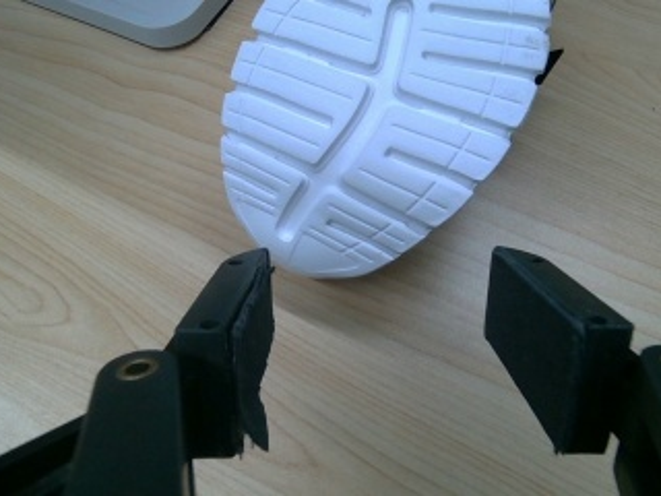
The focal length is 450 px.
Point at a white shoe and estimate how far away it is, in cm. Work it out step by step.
Position in the image: (376, 104)
Edges: (224, 138), (509, 138)
Size in pixels = 509 - 224 = 285 px
True size ≈ 9.7 cm
Distance = focal length · true size / size in pixels = 450 · 9.7 / 285 = 15.3 cm
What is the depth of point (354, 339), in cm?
17.6
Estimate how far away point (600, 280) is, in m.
0.184
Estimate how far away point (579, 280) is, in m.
0.184
